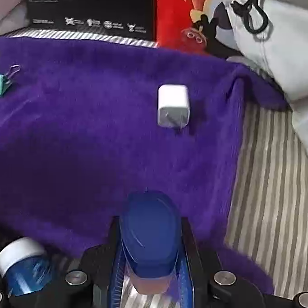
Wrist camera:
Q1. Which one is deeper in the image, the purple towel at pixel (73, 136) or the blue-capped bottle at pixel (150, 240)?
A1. the purple towel

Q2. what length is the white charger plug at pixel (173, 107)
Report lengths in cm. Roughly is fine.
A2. 4 centimetres

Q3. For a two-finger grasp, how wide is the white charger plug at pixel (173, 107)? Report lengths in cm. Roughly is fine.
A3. 3 centimetres

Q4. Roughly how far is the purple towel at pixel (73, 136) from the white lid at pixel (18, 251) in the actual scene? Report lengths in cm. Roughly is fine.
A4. 12 centimetres

